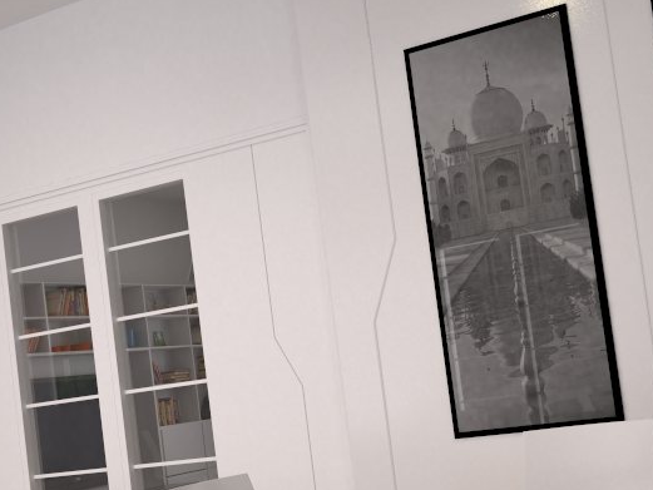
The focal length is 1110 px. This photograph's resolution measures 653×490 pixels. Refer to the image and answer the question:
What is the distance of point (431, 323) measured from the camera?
4981mm

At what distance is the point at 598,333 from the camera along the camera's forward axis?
455 centimetres

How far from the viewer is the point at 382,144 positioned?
16.9 ft

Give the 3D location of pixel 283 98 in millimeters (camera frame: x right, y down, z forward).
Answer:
(-209, -733, 5664)

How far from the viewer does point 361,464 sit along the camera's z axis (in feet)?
16.9

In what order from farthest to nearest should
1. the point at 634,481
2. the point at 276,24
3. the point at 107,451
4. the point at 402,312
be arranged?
the point at 107,451, the point at 276,24, the point at 402,312, the point at 634,481

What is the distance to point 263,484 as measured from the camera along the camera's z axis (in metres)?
5.63

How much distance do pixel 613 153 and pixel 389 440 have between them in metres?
1.65

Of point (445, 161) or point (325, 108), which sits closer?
point (445, 161)

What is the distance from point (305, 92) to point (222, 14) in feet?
2.22

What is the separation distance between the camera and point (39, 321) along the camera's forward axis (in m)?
6.56

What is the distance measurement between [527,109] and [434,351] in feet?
3.75

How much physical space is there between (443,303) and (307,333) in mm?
867

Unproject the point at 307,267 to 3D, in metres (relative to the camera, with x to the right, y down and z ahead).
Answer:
(-0.09, 0.11, 5.54)

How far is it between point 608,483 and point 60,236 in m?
3.88

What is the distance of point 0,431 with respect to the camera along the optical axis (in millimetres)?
6632

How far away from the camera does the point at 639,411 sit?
4452 millimetres

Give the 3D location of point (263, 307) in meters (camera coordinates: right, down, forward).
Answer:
(-0.32, 0.32, 5.67)

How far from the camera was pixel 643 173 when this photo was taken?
4.50 meters

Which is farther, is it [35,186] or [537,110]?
[35,186]

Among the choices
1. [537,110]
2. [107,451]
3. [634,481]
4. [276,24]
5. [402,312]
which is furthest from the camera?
[107,451]

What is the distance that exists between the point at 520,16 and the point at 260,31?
151 cm
